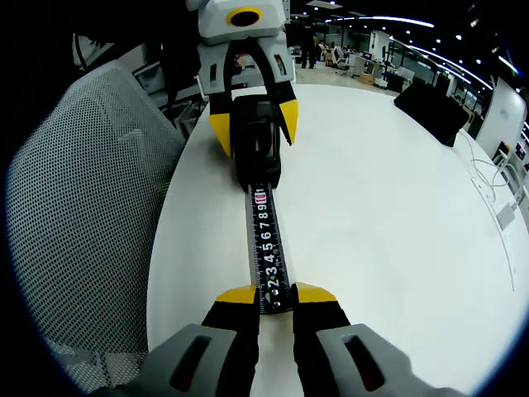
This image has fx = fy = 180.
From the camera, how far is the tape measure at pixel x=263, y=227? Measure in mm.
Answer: 146 millimetres
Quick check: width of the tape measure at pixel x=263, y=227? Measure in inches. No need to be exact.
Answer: 1 inch
